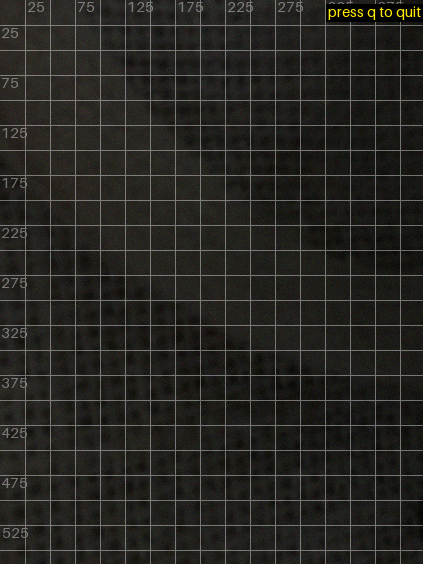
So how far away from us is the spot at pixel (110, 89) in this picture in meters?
0.100
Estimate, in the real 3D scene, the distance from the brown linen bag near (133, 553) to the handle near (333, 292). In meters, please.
0.048
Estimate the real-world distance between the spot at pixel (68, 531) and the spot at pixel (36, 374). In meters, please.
0.023
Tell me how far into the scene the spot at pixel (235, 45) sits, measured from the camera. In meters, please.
0.106
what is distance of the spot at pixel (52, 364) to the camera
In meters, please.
0.100
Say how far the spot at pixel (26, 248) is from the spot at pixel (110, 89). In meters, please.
0.025
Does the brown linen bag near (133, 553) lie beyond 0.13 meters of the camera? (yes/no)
no
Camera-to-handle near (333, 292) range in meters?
0.108
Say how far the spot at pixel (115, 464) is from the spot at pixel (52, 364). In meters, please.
0.017
